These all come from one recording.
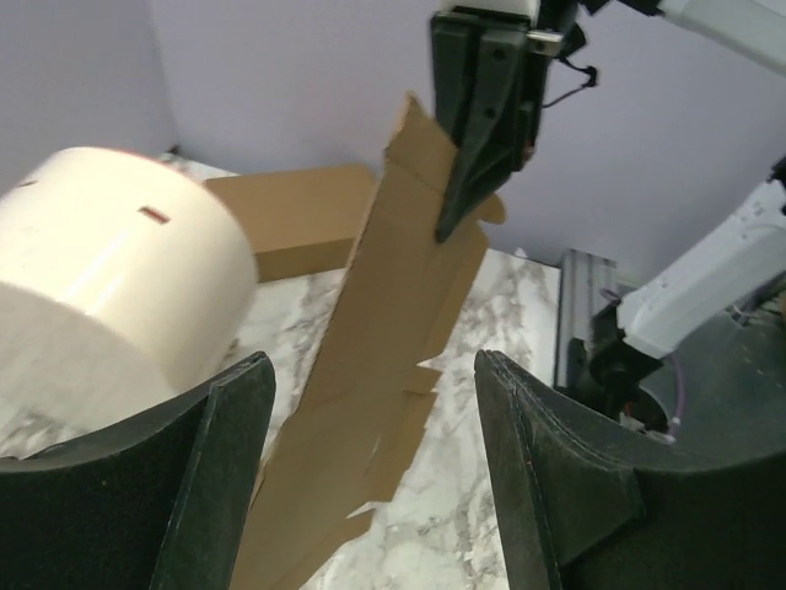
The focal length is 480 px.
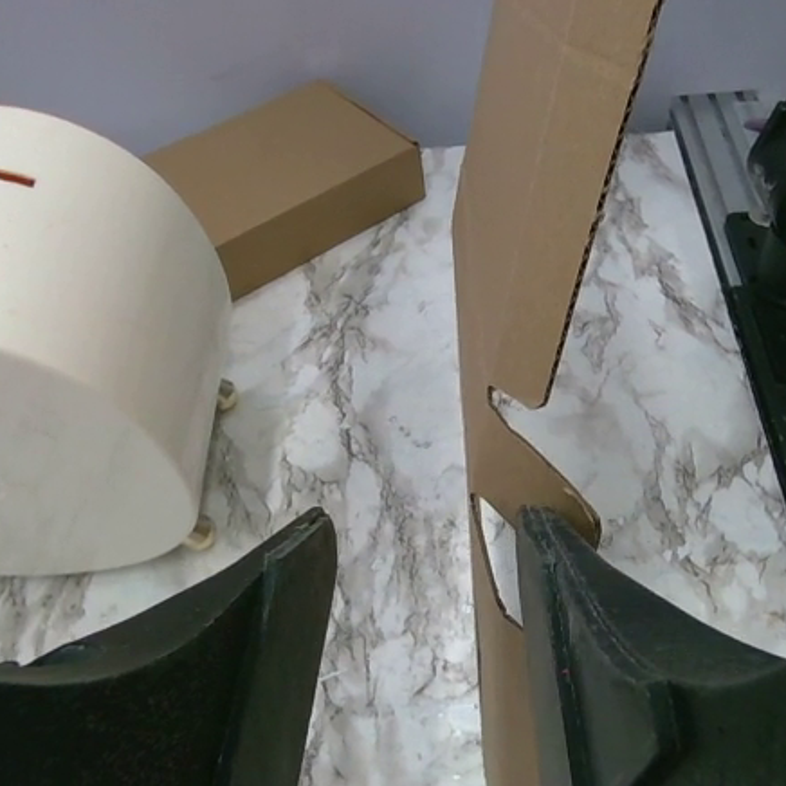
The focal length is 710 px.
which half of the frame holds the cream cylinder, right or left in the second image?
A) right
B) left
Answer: B
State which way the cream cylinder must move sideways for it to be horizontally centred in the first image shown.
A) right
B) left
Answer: A
